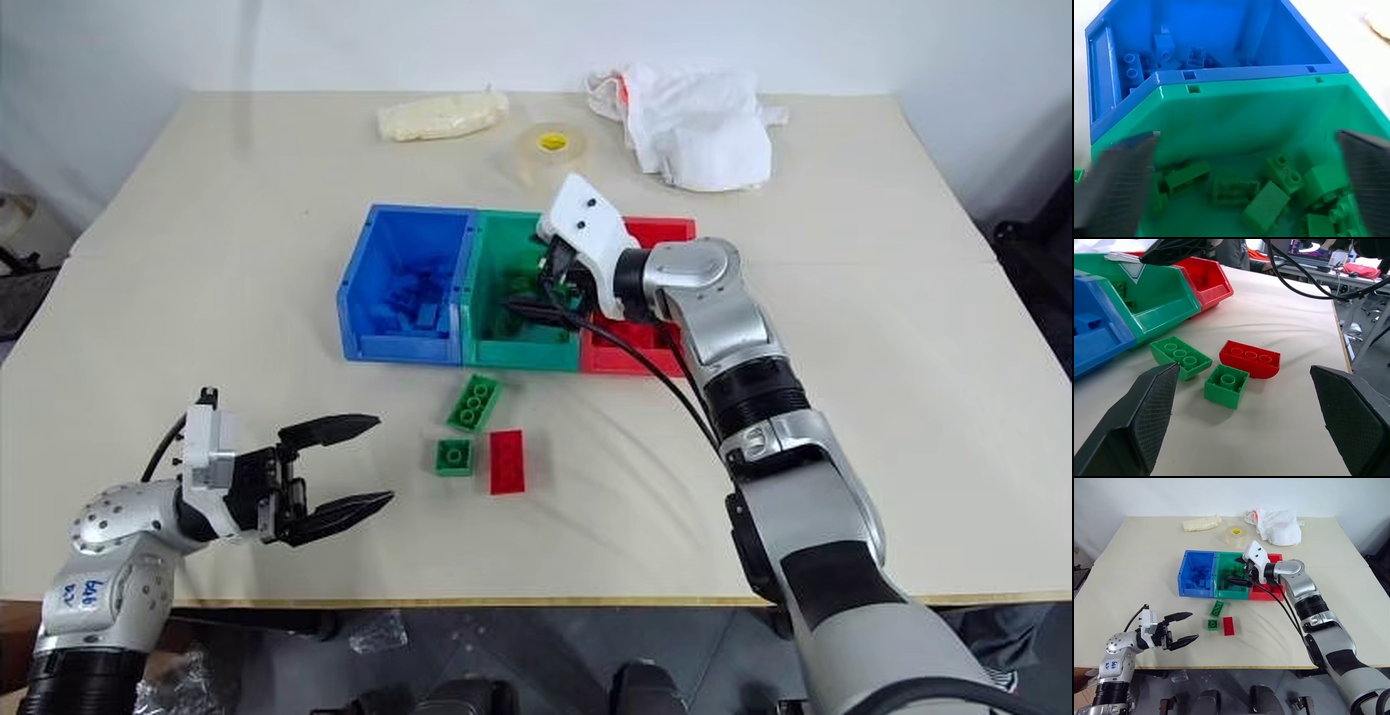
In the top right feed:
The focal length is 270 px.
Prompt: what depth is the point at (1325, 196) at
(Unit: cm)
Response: 18 cm

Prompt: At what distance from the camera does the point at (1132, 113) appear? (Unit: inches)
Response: 6 in

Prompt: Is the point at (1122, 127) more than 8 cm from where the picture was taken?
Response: Yep

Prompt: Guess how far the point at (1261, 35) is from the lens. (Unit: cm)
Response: 27 cm

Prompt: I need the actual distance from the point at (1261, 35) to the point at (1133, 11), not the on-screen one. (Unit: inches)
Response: 5 in

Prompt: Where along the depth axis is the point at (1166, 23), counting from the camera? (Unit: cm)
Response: 23 cm

